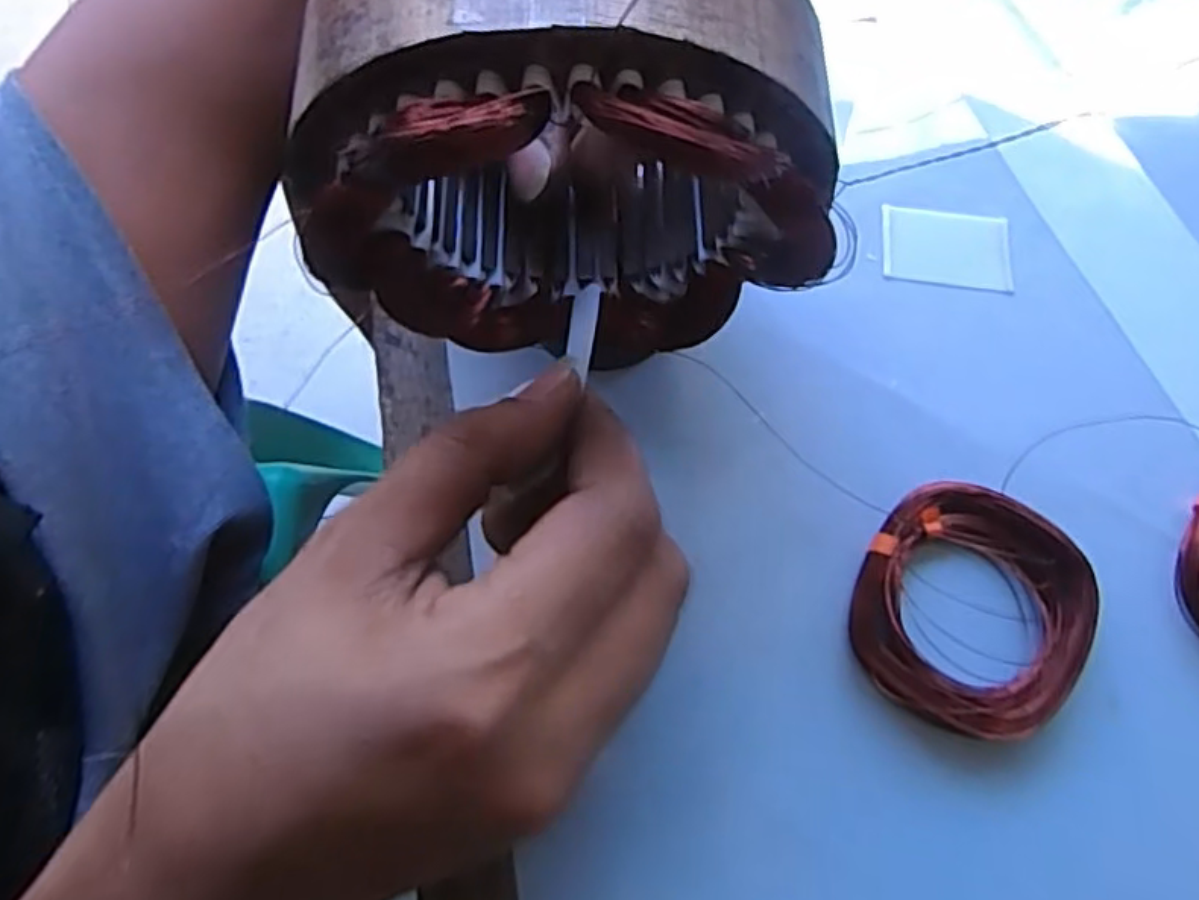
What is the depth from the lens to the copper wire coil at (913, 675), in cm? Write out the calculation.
Edge pixels: (863, 561), (1083, 673)
Physical span across the view: about 6.8 cm
Span in the image = sqrt((1083 - 863)^2 + (673 - 561)^2) = 247 px
Focal length: about 860 px
Distance from the camera = focal length * physical span / span in the image = 860 * 6.8 / 247 = 23.7 cm
